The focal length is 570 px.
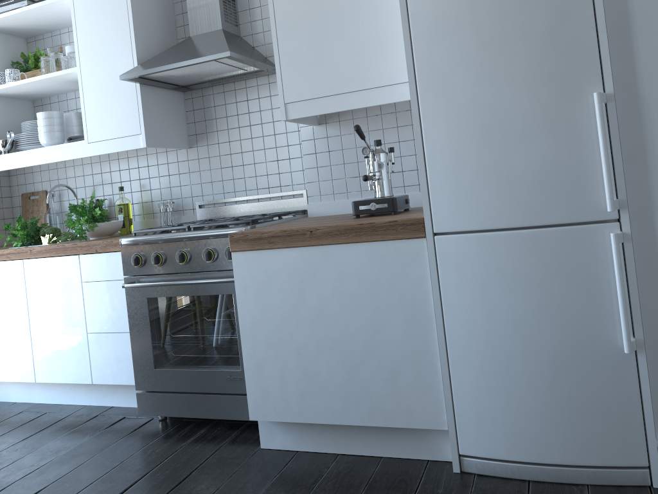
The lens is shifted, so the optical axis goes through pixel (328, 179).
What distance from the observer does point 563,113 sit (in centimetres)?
177

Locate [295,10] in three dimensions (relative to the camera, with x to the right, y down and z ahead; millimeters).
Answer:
(-146, -730, 2450)

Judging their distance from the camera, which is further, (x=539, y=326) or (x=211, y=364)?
(x=211, y=364)

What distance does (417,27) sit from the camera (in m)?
1.94

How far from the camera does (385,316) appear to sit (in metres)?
2.01

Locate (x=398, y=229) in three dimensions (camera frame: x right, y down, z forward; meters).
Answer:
(0.24, 0.18, 1.98)

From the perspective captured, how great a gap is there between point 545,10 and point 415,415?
4.66ft

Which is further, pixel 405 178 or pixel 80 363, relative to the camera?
pixel 80 363

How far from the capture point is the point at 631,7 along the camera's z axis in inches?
69.6

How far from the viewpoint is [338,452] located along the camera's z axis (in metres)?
2.16

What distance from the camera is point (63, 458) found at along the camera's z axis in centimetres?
240

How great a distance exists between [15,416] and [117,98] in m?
1.77

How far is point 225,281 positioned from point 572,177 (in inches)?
55.7

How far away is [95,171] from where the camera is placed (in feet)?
11.6

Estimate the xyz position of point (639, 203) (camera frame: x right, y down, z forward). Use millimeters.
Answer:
(972, 76, 1775)

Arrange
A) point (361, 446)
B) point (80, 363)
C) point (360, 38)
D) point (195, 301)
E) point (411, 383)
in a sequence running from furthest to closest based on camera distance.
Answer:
point (80, 363) > point (195, 301) > point (360, 38) > point (361, 446) > point (411, 383)

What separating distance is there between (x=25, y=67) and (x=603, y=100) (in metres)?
3.30

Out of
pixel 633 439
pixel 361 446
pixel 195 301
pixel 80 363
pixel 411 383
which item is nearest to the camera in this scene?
pixel 633 439

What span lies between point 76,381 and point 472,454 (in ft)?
6.93

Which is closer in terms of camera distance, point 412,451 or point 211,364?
point 412,451

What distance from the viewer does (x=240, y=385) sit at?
2442 millimetres

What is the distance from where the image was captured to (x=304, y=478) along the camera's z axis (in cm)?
201

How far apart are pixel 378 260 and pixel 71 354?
192 centimetres
